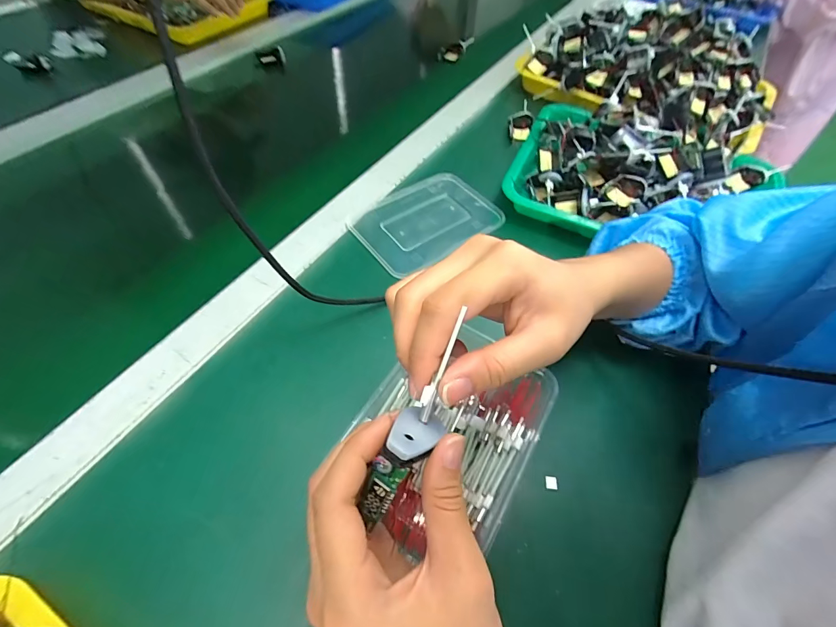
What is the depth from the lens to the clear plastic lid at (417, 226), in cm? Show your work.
Edge pixels: (370, 253), (479, 193)
Physical span across the view ≈ 14.9 cm
Span in the image = √((479 - 370)² + (253 - 193)²) = 124 px
Focal length ≈ 380 px
Distance = focal length × physical span / span in the image = 380 × 14.9 / 124 = 45.7 cm
